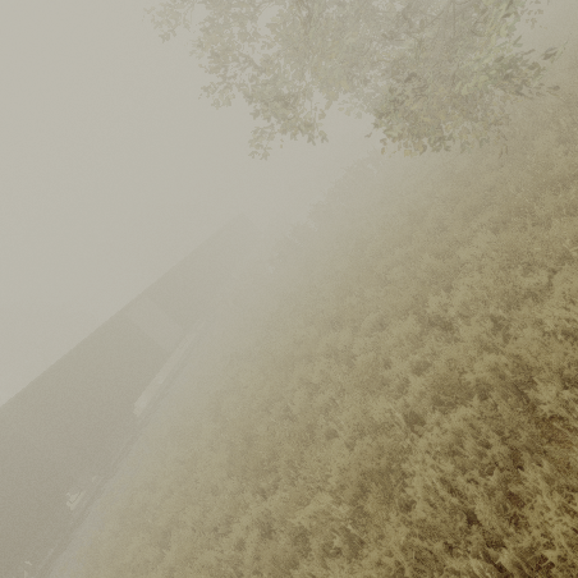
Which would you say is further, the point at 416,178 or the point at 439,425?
the point at 416,178

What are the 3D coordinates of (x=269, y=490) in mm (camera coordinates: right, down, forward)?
(-381, 3599, 7450)

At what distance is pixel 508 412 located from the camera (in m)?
4.51

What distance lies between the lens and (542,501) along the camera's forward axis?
11.3ft

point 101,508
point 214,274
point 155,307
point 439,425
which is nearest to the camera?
point 439,425

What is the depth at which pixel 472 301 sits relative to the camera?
6.74 meters

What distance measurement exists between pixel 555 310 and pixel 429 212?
251 inches

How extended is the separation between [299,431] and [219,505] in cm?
219

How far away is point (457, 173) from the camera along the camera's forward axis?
40.9ft

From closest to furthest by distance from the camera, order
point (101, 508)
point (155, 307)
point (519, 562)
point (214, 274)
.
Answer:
point (519, 562) → point (101, 508) → point (155, 307) → point (214, 274)

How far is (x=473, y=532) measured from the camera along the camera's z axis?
4080mm

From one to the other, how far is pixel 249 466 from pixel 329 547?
263 cm

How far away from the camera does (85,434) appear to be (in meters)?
15.8

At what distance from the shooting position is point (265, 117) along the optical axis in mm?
9733

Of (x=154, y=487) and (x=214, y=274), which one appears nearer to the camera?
(x=154, y=487)

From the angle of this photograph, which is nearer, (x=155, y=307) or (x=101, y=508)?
(x=101, y=508)

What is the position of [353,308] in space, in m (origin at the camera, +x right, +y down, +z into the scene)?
(1.49, 0.46, 9.80)

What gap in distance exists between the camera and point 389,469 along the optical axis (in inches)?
231

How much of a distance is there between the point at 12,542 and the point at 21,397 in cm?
487

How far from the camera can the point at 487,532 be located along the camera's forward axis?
154 inches

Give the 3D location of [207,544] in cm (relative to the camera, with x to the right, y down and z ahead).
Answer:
(-148, 455, 739)
